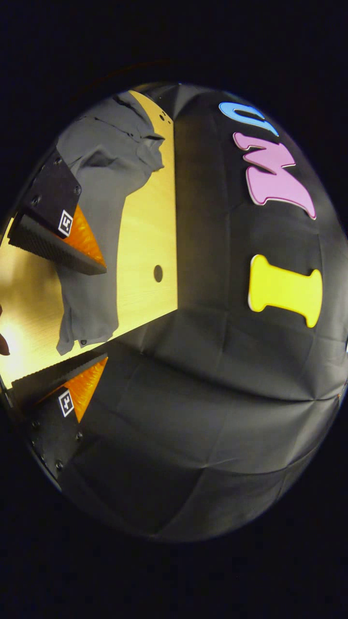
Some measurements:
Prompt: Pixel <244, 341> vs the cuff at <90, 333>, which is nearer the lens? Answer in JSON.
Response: {"result": "cuff at <90, 333>"}

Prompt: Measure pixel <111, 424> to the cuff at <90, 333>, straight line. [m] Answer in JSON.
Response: {"result_m": 0.331}

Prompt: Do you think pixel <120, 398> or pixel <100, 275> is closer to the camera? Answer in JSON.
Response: {"result": "pixel <100, 275>"}

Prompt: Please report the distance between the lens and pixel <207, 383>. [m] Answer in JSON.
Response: {"result_m": 0.462}

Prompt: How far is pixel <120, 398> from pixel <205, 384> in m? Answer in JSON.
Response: {"result_m": 0.312}

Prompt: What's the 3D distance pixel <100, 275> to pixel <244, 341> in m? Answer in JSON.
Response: {"result_m": 0.480}

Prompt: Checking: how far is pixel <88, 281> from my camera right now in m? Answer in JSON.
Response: {"result_m": 0.221}

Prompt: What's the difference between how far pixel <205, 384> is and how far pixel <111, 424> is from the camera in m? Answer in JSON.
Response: {"result_m": 0.113}

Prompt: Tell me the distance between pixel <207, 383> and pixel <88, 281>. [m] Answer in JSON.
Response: {"result_m": 0.479}

